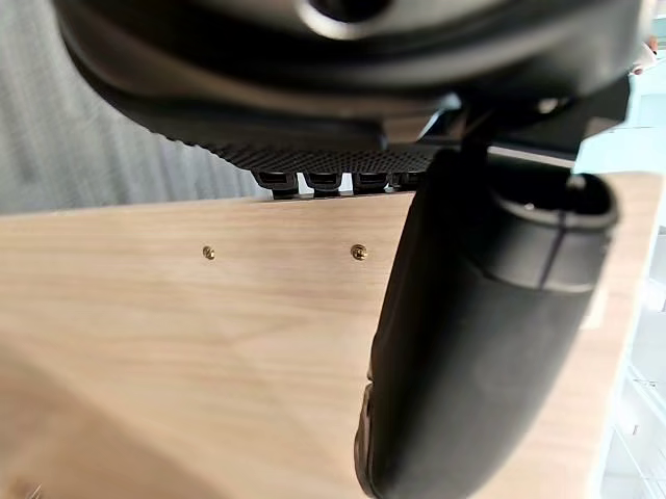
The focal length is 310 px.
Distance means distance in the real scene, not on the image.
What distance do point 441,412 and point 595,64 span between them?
6.0 cm

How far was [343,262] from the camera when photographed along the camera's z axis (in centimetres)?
16.8

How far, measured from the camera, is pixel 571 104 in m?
0.05

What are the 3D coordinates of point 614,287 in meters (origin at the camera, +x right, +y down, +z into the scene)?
(0.125, 0.011, 0.146)

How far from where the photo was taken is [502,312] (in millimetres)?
49

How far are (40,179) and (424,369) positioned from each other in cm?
88.6

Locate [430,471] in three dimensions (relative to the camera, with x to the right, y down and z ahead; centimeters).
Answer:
(1.7, 4.4, 6.6)

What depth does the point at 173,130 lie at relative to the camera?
6.0 cm

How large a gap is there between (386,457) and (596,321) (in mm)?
143

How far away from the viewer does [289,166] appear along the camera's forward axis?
7.9cm

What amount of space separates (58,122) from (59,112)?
0.070 feet

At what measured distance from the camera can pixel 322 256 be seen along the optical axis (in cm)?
17.0

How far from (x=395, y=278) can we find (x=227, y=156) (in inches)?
1.86

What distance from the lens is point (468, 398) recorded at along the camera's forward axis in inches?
2.23

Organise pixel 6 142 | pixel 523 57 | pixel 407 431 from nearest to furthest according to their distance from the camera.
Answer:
pixel 523 57 → pixel 407 431 → pixel 6 142

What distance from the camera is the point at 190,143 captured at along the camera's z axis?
6.5 cm

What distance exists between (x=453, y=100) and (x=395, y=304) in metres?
0.04

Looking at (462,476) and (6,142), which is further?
(6,142)

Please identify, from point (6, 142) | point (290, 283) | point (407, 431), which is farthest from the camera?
point (6, 142)

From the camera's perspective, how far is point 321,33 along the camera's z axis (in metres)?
0.04

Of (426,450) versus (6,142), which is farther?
(6,142)

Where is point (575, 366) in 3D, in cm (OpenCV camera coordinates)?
(12.8, 5.7, 17.5)
